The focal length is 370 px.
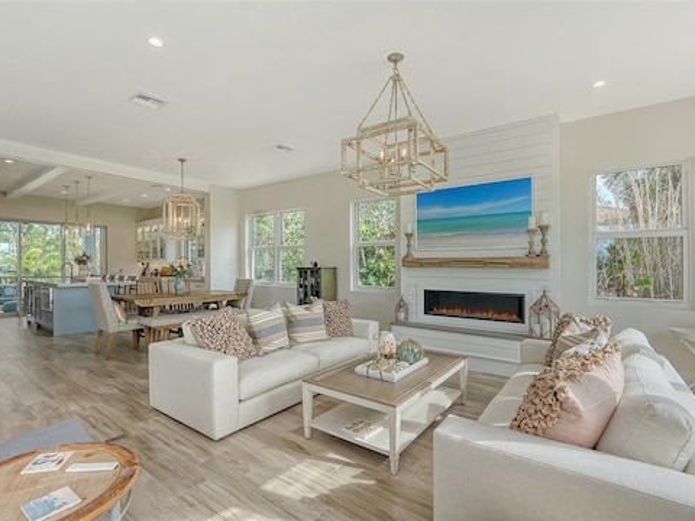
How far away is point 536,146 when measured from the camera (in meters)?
4.27

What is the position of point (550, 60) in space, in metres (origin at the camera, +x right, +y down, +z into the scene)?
(1.62, -1.60, 2.97)

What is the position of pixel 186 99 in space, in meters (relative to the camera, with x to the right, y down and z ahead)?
(-1.58, -1.58, 3.61)

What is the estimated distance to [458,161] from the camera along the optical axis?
4.81 meters

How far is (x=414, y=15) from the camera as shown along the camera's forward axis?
2.41m

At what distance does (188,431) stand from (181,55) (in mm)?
2867

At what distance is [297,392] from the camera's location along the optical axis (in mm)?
3151

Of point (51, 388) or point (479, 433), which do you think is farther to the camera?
point (51, 388)

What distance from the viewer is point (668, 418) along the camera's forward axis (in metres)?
1.21

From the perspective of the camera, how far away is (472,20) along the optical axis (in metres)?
2.48

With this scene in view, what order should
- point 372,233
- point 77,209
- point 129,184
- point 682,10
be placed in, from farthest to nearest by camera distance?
point 77,209, point 129,184, point 372,233, point 682,10

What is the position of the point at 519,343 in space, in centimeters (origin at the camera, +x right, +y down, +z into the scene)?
(189, 92, 411)

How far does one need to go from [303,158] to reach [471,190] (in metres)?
2.54

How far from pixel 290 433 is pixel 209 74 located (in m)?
2.99

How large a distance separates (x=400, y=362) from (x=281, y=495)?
4.15ft

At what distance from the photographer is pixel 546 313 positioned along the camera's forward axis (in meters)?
4.16

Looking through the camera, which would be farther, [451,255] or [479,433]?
[451,255]

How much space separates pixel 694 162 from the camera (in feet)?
12.0

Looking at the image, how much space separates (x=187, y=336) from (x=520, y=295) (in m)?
3.63

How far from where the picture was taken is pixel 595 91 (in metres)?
3.54

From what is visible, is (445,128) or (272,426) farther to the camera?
(445,128)

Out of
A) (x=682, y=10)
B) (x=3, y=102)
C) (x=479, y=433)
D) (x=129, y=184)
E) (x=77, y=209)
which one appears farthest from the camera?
(x=77, y=209)

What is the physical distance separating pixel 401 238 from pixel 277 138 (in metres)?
2.21
